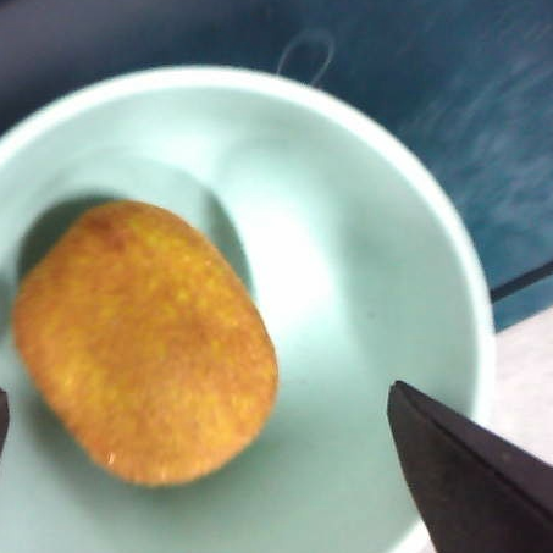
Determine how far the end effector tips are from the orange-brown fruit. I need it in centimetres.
1.9 centimetres.
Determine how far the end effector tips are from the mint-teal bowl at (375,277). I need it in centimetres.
6.7 centimetres.
